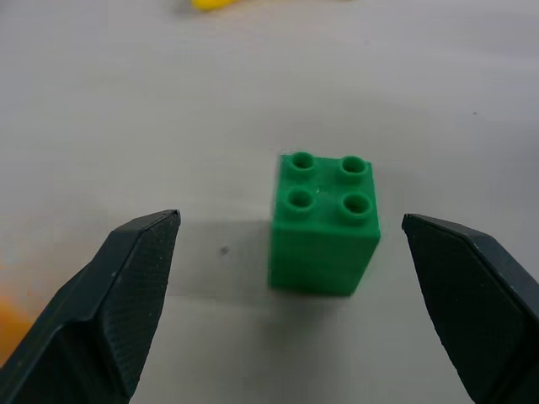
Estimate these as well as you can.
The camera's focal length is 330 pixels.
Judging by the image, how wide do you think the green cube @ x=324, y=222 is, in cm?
I'd estimate 3.1 centimeters.
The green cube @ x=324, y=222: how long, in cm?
My estimate is 5.0 centimeters.
